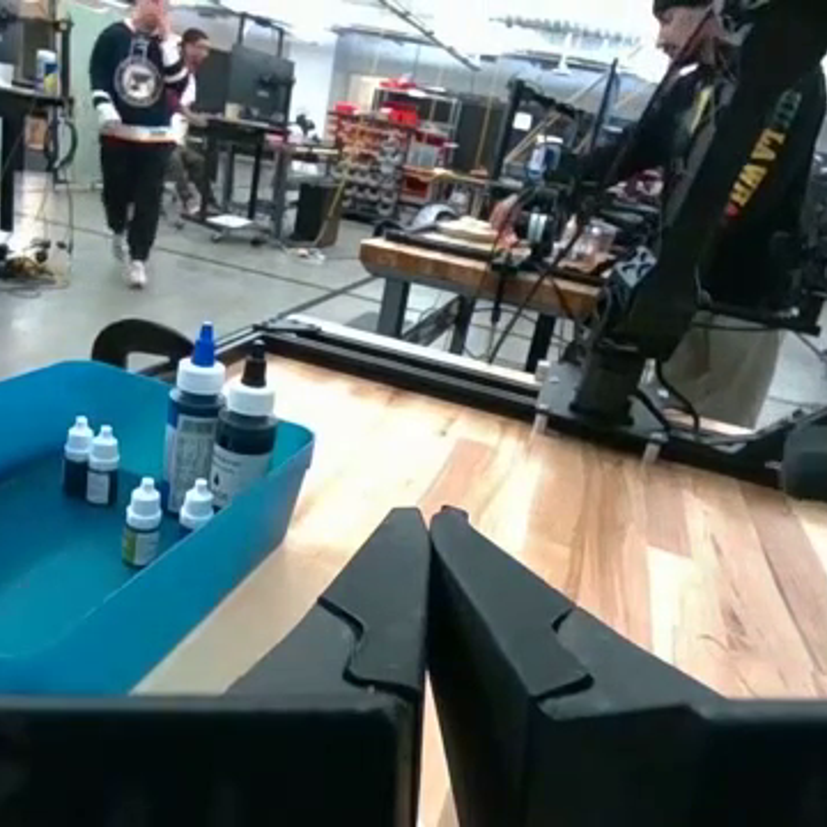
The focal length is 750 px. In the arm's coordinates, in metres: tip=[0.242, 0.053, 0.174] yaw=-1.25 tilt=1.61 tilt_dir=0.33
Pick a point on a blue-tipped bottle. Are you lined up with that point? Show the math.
Blue-tipped bottle: pixel (194, 410)
Spot straight below the gripper: below the image
Offset right in the image ≈ -0.098 m
Offset up in the image ≈ 0.316 m
Image right, in the arm's axes = (cos(yaw), sin(yaw)) = (cos(-1.25), sin(-1.25)) = (0.315, -0.949)
Image up, in the arm's axes = (-sin(yaw), cos(yaw)) = (0.949, 0.315)
Move = offset right × image right + offset up × image up = -0.098 × (0.315, -0.949) + 0.316 × (0.949, 0.315) = (0.269, 0.193) m
Target = tip + move = (0.242, 0.053) + (0.269, 0.193) = (0.511, 0.246) m
Distance to move = √(0.269² + 0.193²) = 0.331 m
Lined up (within 0.02 m)? 0.331 ≥ 0.02, so no
